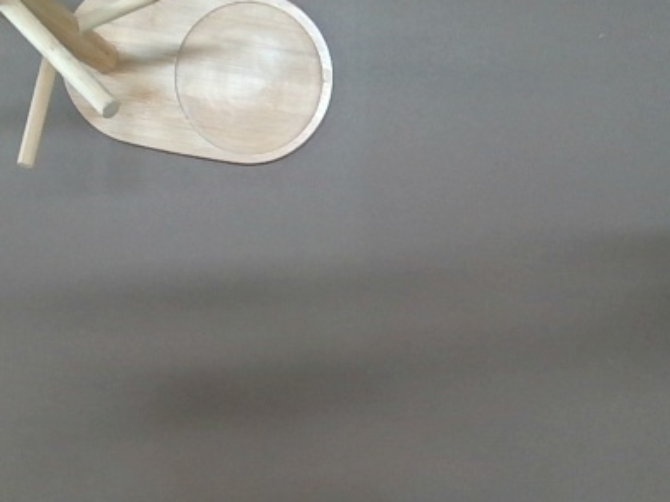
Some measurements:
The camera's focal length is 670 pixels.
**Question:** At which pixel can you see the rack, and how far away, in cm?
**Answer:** [242, 79], 54 cm

